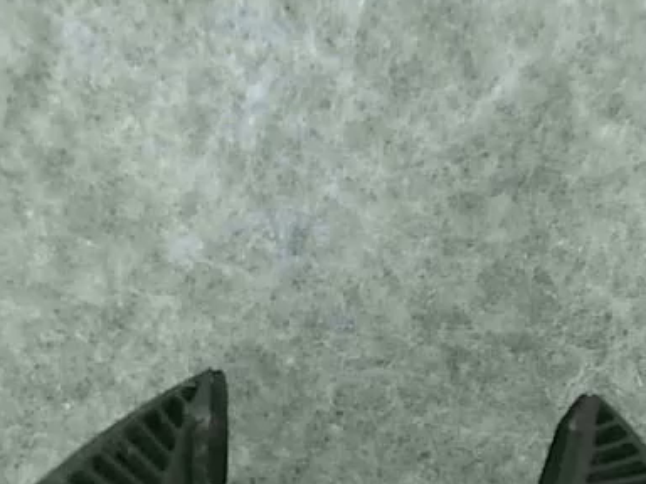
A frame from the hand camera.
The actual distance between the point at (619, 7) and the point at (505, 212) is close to five centimetres.
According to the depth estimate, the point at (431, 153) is fourteen centimetres from the camera.
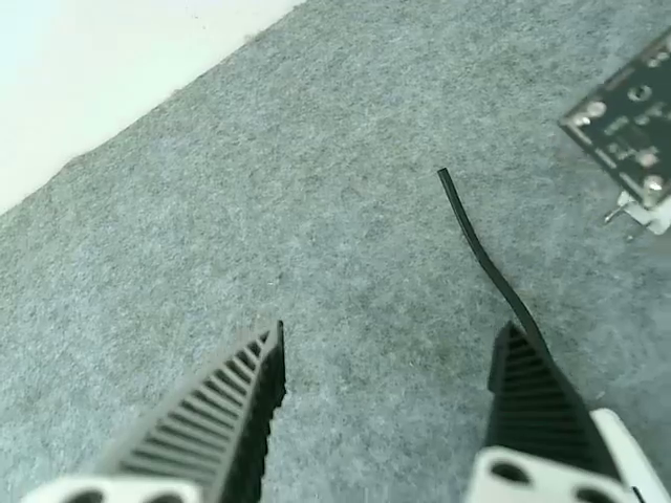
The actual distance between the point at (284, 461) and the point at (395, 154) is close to eighteen centimetres.
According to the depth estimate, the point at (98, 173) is forty centimetres from the camera.
